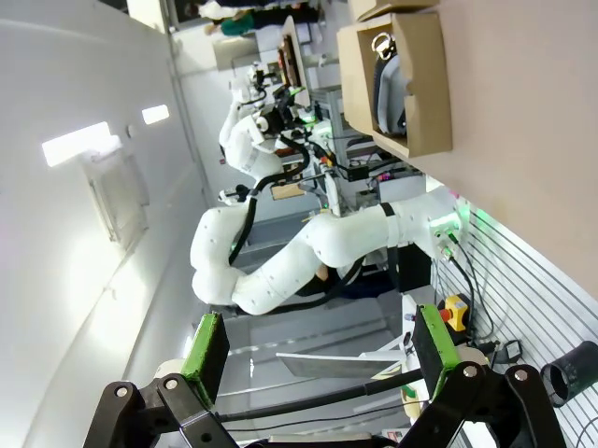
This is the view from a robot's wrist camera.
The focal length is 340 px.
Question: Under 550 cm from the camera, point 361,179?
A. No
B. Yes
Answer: B

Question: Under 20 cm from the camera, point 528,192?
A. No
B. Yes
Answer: A

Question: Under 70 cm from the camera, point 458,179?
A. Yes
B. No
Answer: A

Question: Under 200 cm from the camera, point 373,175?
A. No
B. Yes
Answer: A

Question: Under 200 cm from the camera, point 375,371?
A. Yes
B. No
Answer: A

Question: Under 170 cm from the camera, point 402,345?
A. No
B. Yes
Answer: B

